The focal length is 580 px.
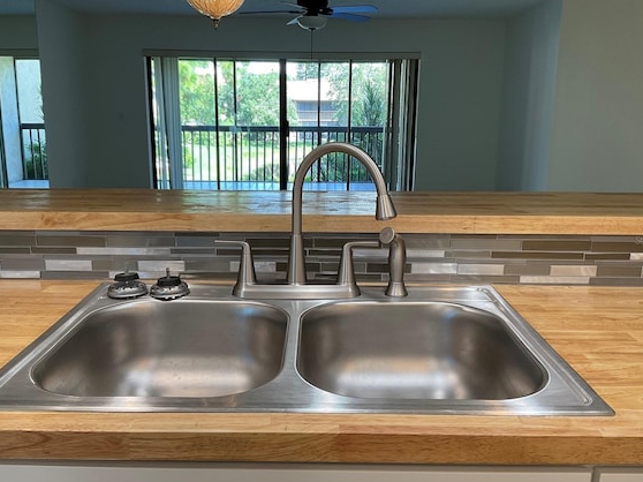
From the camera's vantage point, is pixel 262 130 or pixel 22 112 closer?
pixel 22 112

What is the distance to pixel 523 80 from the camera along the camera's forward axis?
6.26 m

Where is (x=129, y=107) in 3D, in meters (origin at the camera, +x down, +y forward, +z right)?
(-1.57, 6.74, -2.26)

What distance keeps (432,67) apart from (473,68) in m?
0.48

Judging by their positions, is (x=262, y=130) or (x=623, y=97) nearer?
(x=623, y=97)

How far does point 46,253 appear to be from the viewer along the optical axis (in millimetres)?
1294

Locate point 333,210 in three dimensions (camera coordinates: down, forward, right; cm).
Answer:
(-7, 133, 3)

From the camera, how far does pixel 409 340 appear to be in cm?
119

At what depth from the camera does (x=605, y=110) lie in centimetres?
421

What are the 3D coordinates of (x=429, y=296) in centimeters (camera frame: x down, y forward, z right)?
(12, 122, 23)

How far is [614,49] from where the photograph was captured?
13.6 ft

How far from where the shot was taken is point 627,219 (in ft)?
4.15

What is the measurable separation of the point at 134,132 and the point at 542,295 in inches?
249

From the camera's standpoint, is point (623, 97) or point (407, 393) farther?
point (623, 97)

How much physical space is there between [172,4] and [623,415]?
6.02 metres

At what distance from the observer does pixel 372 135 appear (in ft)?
24.0

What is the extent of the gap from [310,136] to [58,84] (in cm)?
294

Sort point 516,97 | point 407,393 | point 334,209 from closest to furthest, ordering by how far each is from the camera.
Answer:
point 407,393 < point 334,209 < point 516,97

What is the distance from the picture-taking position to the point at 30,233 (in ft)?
4.21

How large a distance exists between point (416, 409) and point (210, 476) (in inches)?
11.1

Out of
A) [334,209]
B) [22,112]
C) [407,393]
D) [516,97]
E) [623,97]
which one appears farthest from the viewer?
[516,97]

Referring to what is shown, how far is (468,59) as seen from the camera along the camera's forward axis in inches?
270

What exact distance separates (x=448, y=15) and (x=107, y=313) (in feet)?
20.5
